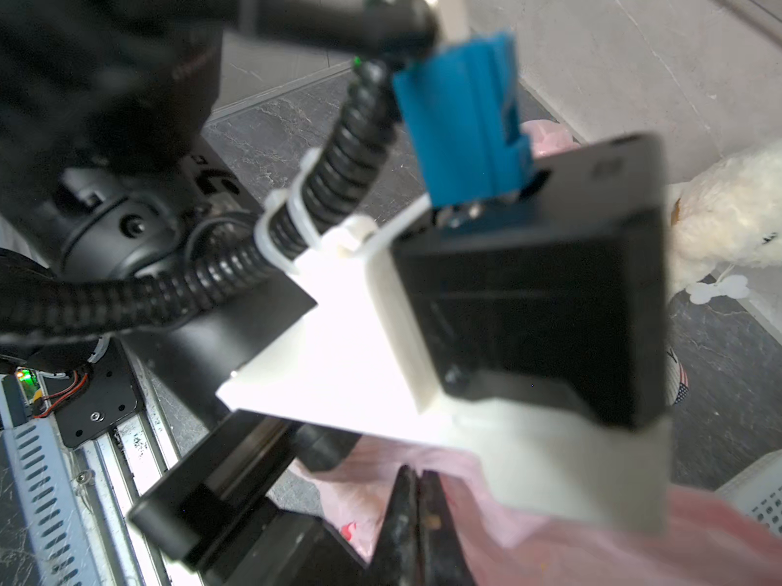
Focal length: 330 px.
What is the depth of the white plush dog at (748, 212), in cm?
29.5
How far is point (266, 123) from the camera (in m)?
0.51
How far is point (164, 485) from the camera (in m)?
0.07
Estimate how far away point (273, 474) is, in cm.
7.9
